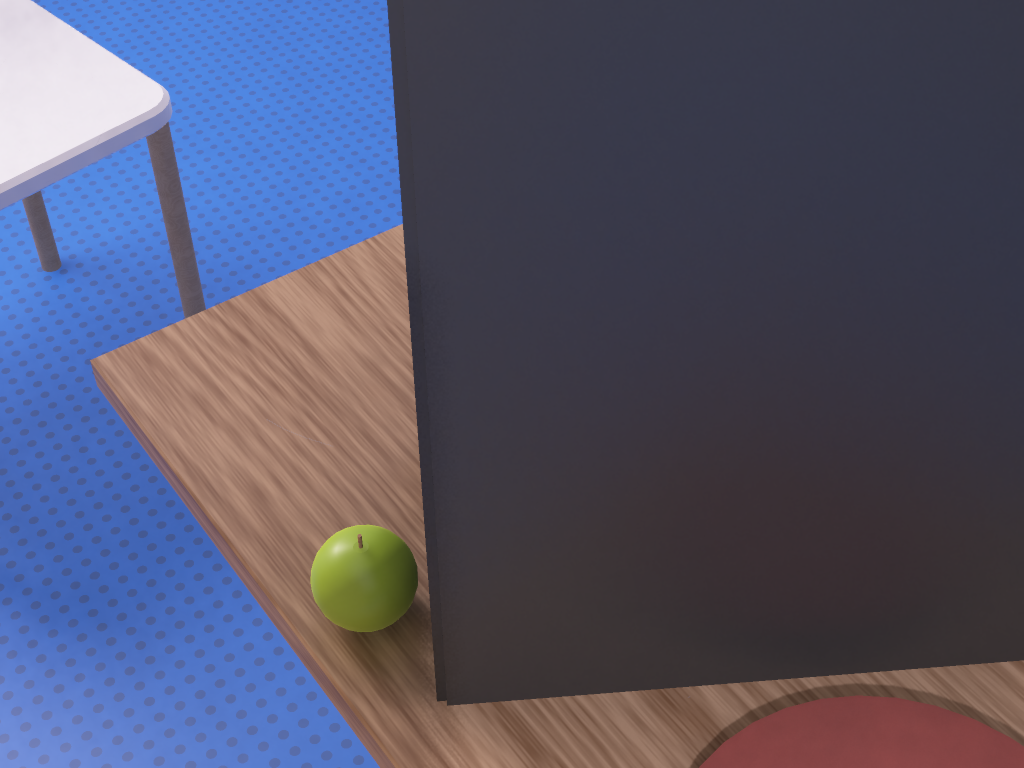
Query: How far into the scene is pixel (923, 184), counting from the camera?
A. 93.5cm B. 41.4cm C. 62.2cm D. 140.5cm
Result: C
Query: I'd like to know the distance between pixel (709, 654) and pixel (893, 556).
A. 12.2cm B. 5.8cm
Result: A
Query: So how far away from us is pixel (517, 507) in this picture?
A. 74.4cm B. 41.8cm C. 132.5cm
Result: A
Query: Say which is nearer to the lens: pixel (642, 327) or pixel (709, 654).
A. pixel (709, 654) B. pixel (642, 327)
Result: B
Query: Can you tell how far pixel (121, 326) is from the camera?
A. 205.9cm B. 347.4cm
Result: A
